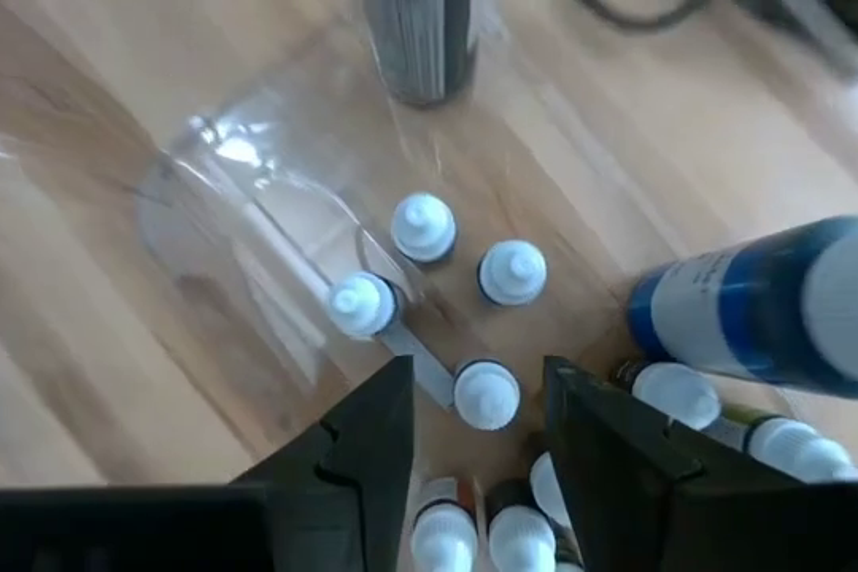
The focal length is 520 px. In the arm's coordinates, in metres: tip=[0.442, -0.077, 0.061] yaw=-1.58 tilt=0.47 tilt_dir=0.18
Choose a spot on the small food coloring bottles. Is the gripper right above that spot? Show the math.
Small food coloring bottles: pixel (485, 394)
Where the gripper would land: (483, 366)
Error right in the picture ≈ 0.000 m
Error up in the picture ≈ -0.008 m
Picture right, in the arm's axes = (cos(yaw), sin(yaw)) = (cos(-1.58), sin(-1.58)) = (-0.009, -1.000)
Picture up, in the arm's axes = (-sin(yaw), cos(yaw)) = (1.000, -0.009)
Move = error right * picture right + error up * picture up = 0.000 * (-0.009, -1.000) + (-0.008) * (1.000, -0.009) = (-0.008, 0.000) m
Goal = tip + move = (0.442, -0.077) + (-0.008, 0.000) = (0.434, -0.077) m
Distance to move = sqrt((-0.008)^2 + 0.000^2) = 0.008 m
Lined up (within 0.02 m)? 0.008 < 0.02, so yes
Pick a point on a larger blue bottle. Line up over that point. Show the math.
Larger blue bottle: pixel (807, 310)
Where the gripper would land: (483, 366)
Error right in the picture ≈ 0.058 m
Error up in the picture ≈ 0.013 m
Picture right, in the arm's axes = (cos(yaw), sin(yaw)) = (cos(-1.58), sin(-1.58)) = (-0.009, -1.000)
Picture up, in the arm's axes = (-sin(yaw), cos(yaw)) = (1.000, -0.009)
Move = error right * picture right + error up * picture up = 0.058 * (-0.009, -1.000) + 0.013 * (1.000, -0.009) = (0.012, -0.058) m
Goal = tip + move = (0.442, -0.077) + (0.012, -0.058) = (0.454, -0.135) m
Distance to move = sqrt(0.012^2 + (-0.058)^2) = 0.059 m
Lined up already (within 0.02 m)? 0.059 >= 0.02, so no
